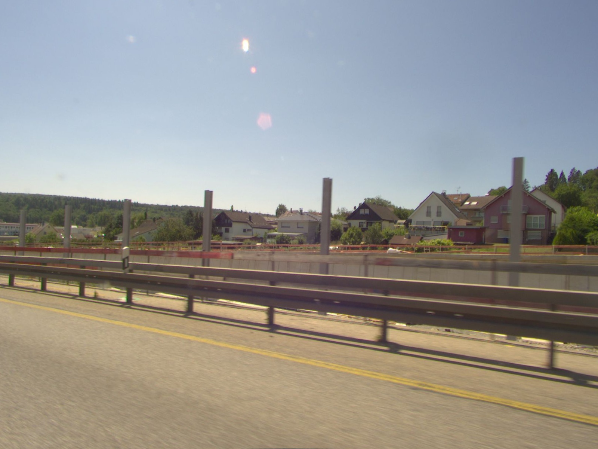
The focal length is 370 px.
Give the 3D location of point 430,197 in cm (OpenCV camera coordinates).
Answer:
(2780, -541, 7855)

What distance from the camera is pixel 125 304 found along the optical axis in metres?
8.08

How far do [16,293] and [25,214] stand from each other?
50.2ft

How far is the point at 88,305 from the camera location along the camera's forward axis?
25.8 feet

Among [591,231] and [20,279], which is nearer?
[20,279]

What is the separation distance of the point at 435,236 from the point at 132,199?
57569mm

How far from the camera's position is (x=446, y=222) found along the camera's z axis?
7658 centimetres

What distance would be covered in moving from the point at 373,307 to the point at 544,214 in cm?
5041

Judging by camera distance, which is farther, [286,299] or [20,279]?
[286,299]

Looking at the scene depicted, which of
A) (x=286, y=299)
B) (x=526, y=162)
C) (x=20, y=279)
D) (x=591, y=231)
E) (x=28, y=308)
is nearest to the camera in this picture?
(x=28, y=308)

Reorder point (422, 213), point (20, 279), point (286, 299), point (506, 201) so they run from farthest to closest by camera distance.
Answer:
1. point (422, 213)
2. point (506, 201)
3. point (286, 299)
4. point (20, 279)

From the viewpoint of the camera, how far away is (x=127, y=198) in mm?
16298

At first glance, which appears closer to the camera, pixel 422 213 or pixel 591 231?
pixel 591 231

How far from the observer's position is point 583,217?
6033 centimetres

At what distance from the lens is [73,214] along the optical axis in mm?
19067

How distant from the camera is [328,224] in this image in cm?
1125

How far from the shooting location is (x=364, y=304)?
1266 inches

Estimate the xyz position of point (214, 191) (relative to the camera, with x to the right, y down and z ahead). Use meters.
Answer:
(-3.22, -1.22, 13.93)

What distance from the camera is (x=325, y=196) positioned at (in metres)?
11.3

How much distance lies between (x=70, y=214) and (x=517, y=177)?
19.9m

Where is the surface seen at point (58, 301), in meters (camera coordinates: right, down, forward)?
(-5.56, 1.71, 8.29)

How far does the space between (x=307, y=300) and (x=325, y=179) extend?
25057 mm

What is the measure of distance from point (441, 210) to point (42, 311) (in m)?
78.2
